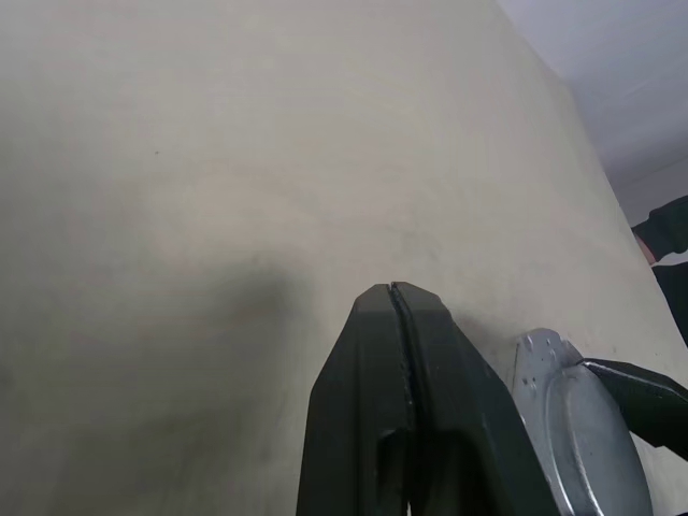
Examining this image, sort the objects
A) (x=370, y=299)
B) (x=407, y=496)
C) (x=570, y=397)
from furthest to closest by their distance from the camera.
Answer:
(x=570, y=397) → (x=370, y=299) → (x=407, y=496)

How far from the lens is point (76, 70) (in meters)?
0.118

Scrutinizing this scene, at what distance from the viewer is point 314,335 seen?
13.1 centimetres

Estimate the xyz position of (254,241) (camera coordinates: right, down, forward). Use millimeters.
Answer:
(-28, -6, 131)

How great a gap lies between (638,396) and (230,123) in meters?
0.198

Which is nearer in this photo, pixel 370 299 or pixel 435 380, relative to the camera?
pixel 435 380

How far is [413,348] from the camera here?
69 mm

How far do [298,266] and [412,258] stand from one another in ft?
0.212

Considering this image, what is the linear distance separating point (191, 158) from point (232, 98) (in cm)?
3.6

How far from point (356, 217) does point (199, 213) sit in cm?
6.6

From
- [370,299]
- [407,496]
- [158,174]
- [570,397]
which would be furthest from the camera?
[570,397]

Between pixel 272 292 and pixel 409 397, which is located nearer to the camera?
pixel 409 397

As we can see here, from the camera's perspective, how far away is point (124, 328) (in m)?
0.099

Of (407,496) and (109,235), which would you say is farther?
(109,235)

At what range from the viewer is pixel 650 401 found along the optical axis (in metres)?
0.177

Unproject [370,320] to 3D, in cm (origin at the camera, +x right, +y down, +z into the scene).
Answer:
(0.5, 1.1, 7.6)

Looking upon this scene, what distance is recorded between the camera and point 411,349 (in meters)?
0.070

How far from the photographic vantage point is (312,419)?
0.202 feet

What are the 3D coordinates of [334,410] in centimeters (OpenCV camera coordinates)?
(-0.1, 2.2, 6.2)

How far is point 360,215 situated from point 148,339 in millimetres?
97

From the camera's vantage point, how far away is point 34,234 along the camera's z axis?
95 millimetres

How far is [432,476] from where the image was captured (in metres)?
0.061
